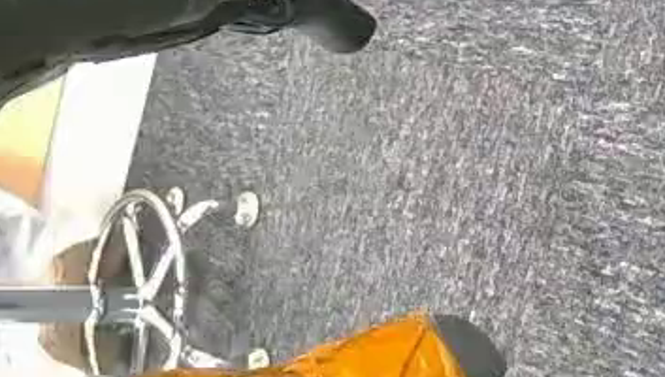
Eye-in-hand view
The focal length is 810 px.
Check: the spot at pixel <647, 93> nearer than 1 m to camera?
Yep

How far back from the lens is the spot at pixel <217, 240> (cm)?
Roughly 101.2 cm

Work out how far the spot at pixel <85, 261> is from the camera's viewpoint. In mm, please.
Roughly 1117 mm

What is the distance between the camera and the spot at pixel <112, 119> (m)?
Roughly 1.212 m

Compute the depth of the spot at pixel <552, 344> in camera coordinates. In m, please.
Roughly 0.619 m

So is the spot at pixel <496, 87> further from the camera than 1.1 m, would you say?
Nope

